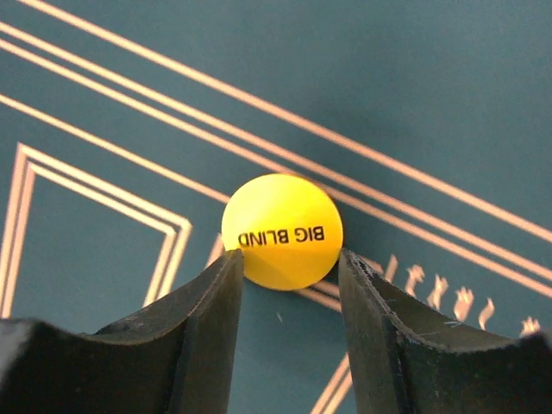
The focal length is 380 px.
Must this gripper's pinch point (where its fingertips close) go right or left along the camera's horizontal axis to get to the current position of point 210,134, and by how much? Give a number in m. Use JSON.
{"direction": "left", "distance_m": 0.030}

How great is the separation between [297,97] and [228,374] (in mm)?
95

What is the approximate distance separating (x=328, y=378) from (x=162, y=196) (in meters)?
0.108

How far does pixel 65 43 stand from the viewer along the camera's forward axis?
14.3 centimetres

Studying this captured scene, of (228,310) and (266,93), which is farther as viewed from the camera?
(266,93)

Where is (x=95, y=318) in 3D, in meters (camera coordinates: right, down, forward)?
(-0.085, 0.053, 0.180)

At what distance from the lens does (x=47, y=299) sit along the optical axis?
18.1 cm

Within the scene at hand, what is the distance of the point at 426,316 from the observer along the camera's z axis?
0.081 metres

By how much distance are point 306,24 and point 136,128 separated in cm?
7.5

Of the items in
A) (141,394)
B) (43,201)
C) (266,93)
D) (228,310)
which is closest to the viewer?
(141,394)

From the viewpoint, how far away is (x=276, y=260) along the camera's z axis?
0.474 ft

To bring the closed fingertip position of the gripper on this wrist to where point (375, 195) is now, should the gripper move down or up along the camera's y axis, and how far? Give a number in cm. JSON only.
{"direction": "up", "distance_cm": 3.3}

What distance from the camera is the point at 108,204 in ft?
0.526

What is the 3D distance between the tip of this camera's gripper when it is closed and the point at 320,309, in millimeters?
23

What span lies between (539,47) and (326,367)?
0.481 feet

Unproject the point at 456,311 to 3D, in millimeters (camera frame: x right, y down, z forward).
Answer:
(73, 42, 147)

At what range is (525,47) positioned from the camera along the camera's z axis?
0.381 ft

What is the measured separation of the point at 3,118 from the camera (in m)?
0.157

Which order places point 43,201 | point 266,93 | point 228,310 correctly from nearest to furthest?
point 228,310
point 266,93
point 43,201

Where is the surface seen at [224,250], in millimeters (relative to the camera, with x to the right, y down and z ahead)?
(-21, 18, 157)

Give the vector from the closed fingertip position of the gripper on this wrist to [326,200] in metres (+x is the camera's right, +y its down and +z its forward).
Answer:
(0.013, -0.031, -0.012)

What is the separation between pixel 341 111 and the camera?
0.435 ft

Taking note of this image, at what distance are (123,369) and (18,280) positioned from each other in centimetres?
16.9

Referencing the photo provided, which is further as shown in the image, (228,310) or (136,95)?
(136,95)

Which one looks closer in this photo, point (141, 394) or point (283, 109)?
point (141, 394)

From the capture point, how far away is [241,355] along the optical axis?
17.1 cm

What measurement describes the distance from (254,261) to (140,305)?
0.064 metres
